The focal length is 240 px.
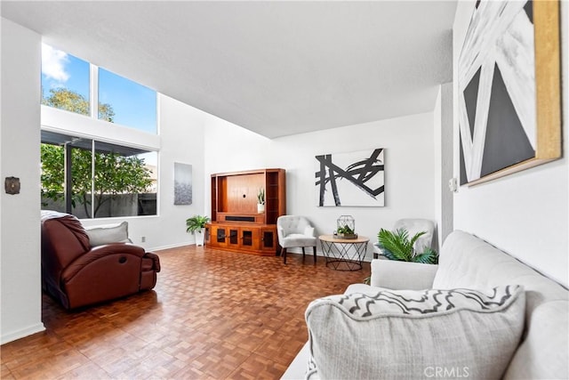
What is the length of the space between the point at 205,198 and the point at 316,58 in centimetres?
515

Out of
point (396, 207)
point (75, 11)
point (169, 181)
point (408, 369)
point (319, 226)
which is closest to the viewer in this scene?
point (408, 369)

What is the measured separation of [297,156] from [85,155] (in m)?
4.08

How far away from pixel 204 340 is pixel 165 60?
2573 millimetres

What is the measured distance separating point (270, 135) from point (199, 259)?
2.91 meters

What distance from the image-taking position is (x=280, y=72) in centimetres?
267

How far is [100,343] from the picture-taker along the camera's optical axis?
1849 millimetres

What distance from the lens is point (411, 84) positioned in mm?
2936

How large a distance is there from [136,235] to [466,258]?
222 inches

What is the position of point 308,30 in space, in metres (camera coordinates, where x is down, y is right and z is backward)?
(-1.32, 0.19, -2.00)

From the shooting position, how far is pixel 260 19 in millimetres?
1868

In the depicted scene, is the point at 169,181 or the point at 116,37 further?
the point at 169,181

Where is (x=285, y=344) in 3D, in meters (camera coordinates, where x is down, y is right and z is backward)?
(1.17, 0.01, -1.83)

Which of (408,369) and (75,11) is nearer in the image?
(408,369)

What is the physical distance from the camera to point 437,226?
3.39 m

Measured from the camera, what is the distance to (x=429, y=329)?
0.50 meters

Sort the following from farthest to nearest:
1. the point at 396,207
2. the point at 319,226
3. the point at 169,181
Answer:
the point at 169,181, the point at 319,226, the point at 396,207

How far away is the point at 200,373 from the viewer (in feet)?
5.03

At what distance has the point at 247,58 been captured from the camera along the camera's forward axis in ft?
7.84

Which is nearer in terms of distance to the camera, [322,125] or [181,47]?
[181,47]

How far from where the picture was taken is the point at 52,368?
157 cm

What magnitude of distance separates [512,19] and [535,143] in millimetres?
451

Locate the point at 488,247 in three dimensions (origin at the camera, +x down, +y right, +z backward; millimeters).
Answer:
(235, 829, -980)
